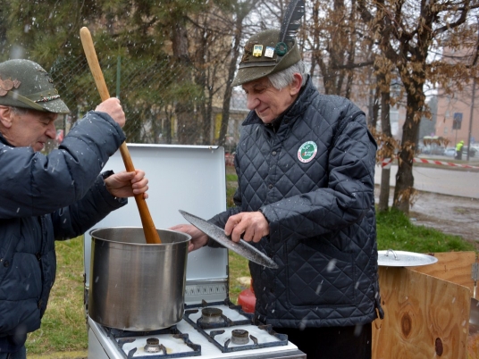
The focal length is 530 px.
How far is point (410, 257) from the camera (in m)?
3.184
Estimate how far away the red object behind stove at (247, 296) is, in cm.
344.9
